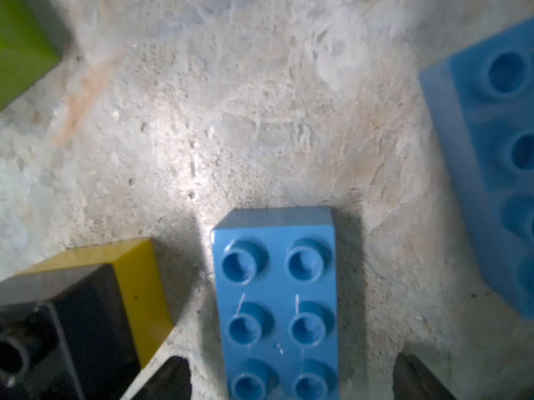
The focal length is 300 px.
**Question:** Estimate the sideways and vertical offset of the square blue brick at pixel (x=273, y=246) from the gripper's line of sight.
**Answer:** Left 0.3 cm, then up 4.5 cm.

